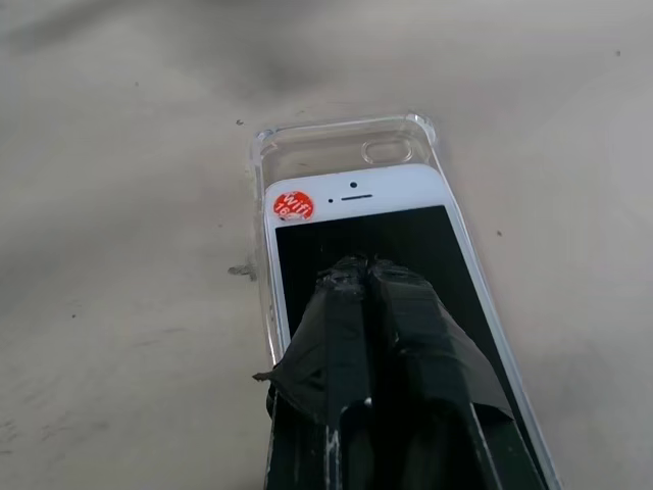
Pixel (254, 254) has a depth from the camera of 11.5cm.
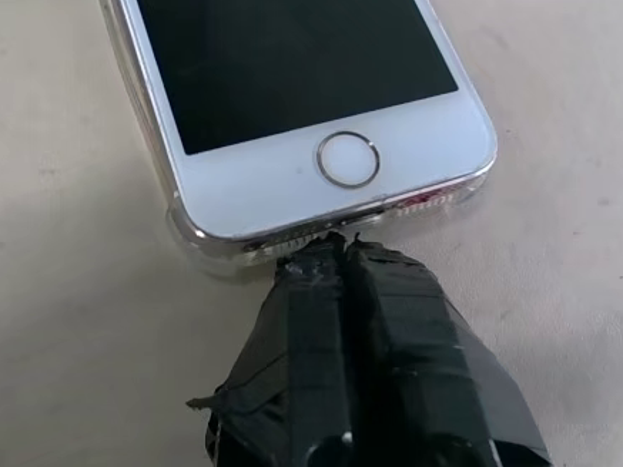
Pixel (173, 345) has a depth from the camera of 9.1cm.
